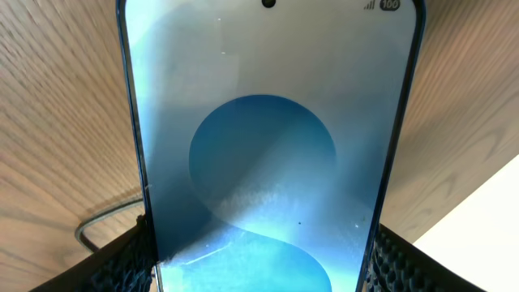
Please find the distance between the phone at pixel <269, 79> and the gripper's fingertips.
From the fingertips, the distance to the phone at pixel <269, 79> comes to 57 mm.
